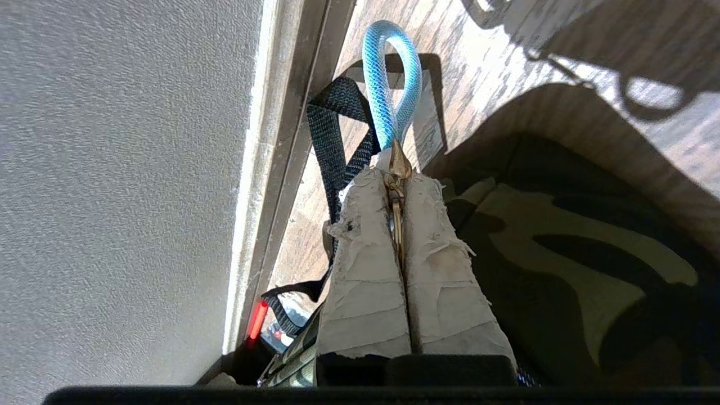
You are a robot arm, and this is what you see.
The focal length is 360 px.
Please estimate how far the surface at (107,103) lies from the surface at (288,256). Answer in m. Tell me briefly. Answer: Straight line: 0.352 m.
Tell me if the surface at (234,19) is nearer to the camera than 0.4 m. Write 1 for yes and 0 for no. Answer: 1
Does the surface at (149,364) sit beyond the 0.6 m mark from the camera? Write 1 for yes and 0 for no. Answer: 0
Depth reading at the surface at (107,103) (m)? Answer in a sentence. Answer: The depth is 0.157 m.
Camera distance of the surface at (248,291) (m)? Answer in a sentence. Answer: It's roughly 0.503 m from the lens.
Determine whether the surface at (288,256) or the surface at (476,85) is closer to the camera. Answer in a sentence. Answer: The surface at (476,85) is closer.
Distance of the surface at (164,185) from the lens (m)? Answer in a sentence. Answer: It's 0.224 m away.
